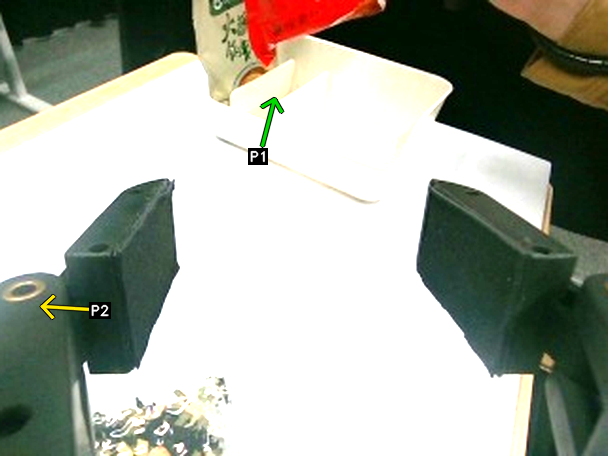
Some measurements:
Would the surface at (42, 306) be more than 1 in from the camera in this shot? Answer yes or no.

yes

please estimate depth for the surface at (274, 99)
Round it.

approximately 20 in

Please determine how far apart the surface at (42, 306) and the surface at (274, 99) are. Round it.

approximately 19 in

